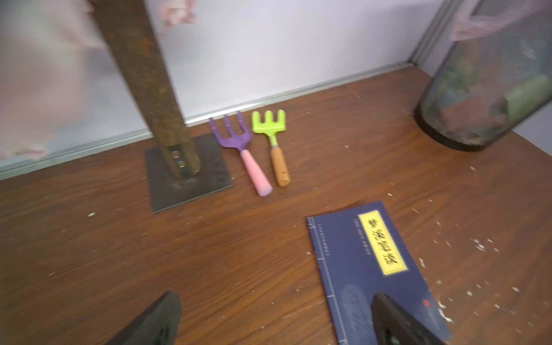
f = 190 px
How far must I translate sideways so my jaws align with the book at 358,263?
[1] right: 12.6 cm [2] left: 12.6 cm
-> 1
Is the book at 358,263 still farther away than 10 cm along the line the tool tip is pointing?
[1] Yes [2] No
-> 1
